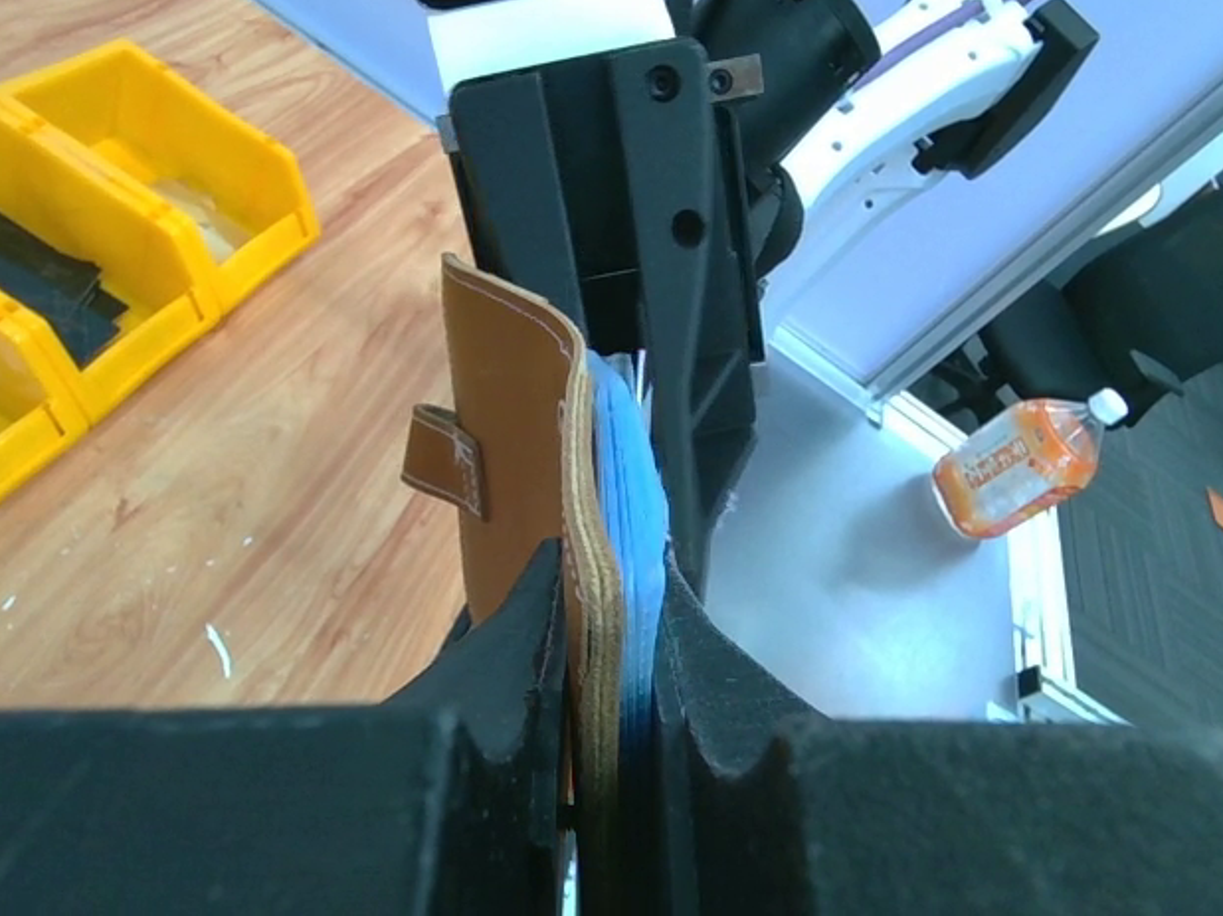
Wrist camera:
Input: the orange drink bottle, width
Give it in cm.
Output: 10.6
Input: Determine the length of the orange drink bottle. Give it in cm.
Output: 19.9
